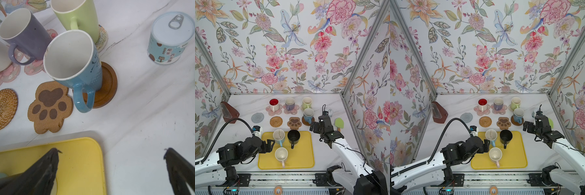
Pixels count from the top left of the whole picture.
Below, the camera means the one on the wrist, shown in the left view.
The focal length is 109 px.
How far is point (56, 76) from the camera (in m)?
0.164
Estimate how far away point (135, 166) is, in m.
0.199
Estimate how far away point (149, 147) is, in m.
0.204
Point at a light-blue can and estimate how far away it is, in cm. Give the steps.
Location: (171, 38)
Edges: (151, 26), (185, 47)
Apparent size = sqrt((185 - 151)^2 + (47 - 26)^2) = 40 px
True size: about 7.2 cm
Depth = focal length * true size / apparent size = 109 * 7.2 / 40 = 19.6 cm
